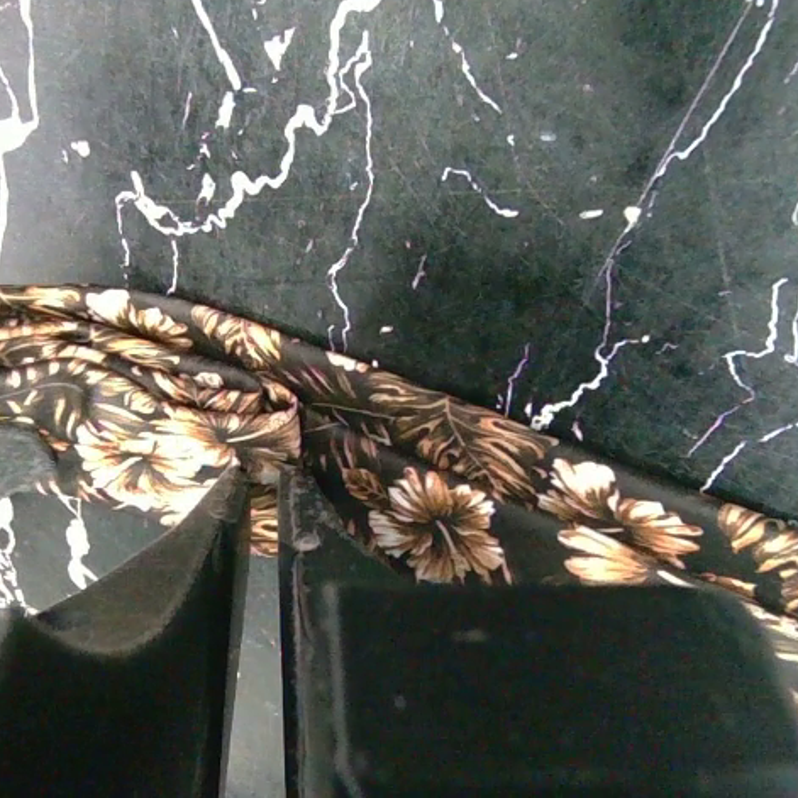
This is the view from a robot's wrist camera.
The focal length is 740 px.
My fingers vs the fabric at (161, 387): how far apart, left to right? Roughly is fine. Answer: left 19 mm
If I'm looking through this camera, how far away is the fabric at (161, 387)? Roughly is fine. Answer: 142 mm
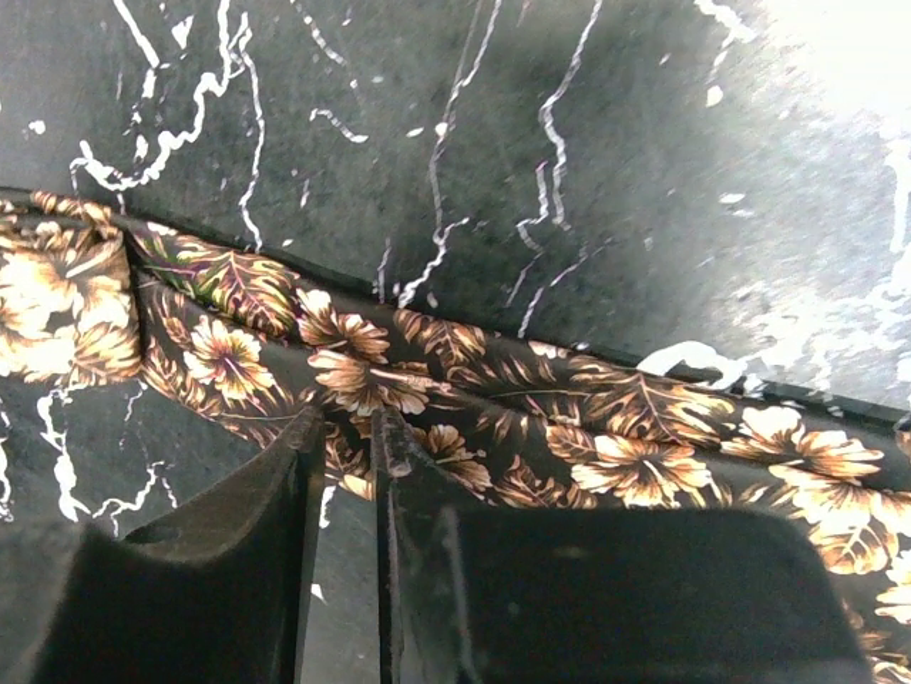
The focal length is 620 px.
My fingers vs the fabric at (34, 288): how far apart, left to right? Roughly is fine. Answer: left 69 mm
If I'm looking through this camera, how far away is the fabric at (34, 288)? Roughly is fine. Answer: 138 mm
